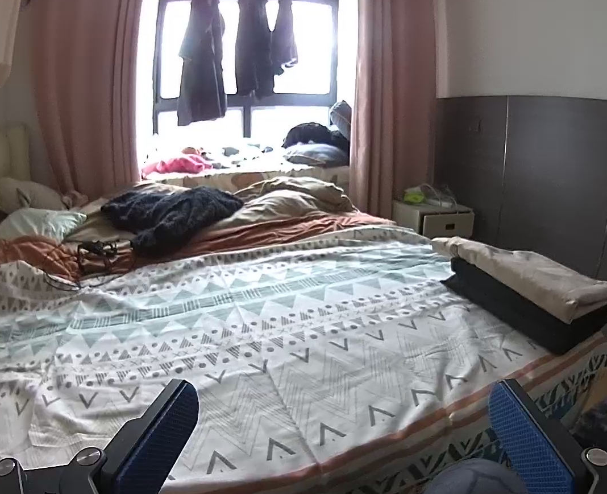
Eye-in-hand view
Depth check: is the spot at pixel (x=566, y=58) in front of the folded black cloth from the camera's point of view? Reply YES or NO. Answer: NO
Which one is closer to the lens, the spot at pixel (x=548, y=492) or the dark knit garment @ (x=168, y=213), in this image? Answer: spot at pixel (x=548, y=492)
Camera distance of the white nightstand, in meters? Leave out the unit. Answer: 1.93
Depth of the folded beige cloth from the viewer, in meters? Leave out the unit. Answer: 0.64
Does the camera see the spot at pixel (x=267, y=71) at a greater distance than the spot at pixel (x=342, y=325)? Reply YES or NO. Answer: YES
